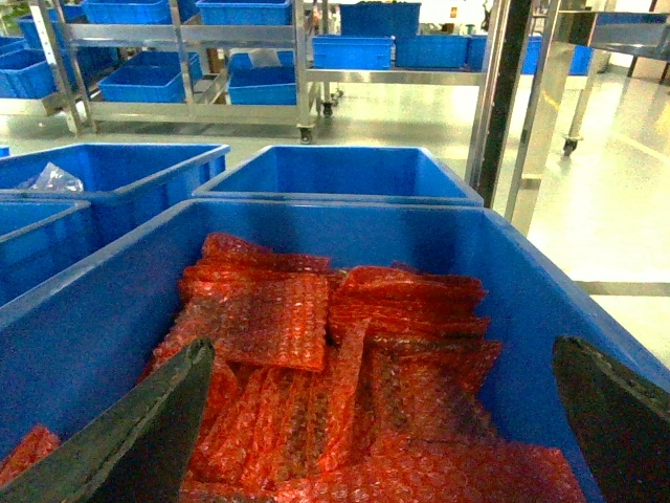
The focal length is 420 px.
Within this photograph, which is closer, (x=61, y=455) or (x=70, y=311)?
(x=61, y=455)

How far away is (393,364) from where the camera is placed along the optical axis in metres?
0.352

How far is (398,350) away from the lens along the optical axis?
364 mm

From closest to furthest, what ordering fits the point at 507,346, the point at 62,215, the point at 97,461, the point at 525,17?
the point at 97,461 < the point at 507,346 < the point at 62,215 < the point at 525,17

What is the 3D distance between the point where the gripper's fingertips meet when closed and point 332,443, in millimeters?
184

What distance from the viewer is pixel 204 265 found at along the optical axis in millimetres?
424

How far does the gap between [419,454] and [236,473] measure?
0.106 m

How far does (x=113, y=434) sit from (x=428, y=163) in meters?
0.769

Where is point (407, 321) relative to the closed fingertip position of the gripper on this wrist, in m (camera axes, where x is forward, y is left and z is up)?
(0.274, -0.049, -0.033)

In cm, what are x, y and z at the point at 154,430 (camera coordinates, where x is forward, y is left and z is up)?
(7.4, 3.3, -3.0)

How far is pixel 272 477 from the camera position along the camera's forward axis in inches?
9.39

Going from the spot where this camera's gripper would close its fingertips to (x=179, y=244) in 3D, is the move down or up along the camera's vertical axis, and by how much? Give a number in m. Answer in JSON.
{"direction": "up", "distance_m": 0.037}

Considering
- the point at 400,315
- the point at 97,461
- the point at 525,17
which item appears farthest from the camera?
the point at 525,17

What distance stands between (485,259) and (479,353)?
109mm

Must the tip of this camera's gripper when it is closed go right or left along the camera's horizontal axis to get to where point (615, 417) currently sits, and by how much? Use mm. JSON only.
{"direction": "right", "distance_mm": 44}

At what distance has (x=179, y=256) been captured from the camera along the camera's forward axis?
16.36 inches

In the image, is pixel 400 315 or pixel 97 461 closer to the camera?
pixel 97 461

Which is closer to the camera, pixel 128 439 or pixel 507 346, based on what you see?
pixel 128 439

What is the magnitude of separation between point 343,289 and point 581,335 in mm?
204

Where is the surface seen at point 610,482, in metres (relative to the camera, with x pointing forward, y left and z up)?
(0.082, -0.053, -0.044)

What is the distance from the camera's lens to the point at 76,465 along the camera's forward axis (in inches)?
2.45

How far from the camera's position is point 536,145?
70.0cm

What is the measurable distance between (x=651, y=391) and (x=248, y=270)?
1.257 feet

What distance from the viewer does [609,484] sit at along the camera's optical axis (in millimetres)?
83

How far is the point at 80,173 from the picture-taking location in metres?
0.916

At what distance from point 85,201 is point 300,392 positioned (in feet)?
1.166

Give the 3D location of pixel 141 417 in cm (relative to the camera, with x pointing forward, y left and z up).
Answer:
(7.2, 3.4, -2.7)
